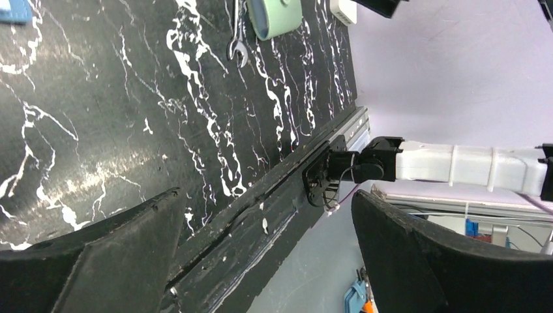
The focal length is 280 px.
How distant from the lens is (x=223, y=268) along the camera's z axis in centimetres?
36.4

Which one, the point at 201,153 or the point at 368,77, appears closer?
the point at 201,153

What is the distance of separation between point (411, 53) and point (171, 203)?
718 millimetres

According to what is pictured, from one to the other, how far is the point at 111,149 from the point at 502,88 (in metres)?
0.752

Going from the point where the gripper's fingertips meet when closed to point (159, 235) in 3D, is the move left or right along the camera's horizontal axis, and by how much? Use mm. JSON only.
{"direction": "left", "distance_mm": 43}

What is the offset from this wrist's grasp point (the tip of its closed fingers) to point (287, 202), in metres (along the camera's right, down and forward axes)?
(0.031, 0.057, 0.339)

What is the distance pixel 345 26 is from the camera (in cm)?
68.4

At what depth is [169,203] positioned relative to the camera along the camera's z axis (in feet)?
0.413

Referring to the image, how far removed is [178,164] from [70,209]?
107 mm

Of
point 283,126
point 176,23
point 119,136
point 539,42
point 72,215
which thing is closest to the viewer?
point 72,215

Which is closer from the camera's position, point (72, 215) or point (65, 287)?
point (65, 287)

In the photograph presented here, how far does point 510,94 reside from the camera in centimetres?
60.4

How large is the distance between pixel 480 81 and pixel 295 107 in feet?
1.482

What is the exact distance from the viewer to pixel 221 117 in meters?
0.354

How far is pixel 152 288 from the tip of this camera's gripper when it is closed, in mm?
68

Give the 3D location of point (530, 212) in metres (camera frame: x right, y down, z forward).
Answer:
(0.619, 0.128, 0.666)

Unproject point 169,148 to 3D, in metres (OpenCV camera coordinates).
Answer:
(-0.107, -0.011, 0.295)

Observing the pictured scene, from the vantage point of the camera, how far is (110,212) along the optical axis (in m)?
0.247

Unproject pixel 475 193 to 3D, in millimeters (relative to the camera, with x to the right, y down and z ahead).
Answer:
(536, 90, 734)

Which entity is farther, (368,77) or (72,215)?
(368,77)

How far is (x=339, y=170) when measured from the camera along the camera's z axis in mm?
563

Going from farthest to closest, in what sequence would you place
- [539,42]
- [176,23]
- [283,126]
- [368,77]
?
[368,77] → [539,42] → [283,126] → [176,23]

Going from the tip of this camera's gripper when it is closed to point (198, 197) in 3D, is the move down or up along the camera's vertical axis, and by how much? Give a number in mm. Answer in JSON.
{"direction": "down", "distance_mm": 26}

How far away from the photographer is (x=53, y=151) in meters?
0.212

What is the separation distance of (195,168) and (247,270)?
0.172 m

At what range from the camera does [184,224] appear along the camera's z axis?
12.27 inches

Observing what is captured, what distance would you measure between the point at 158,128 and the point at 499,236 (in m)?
0.863
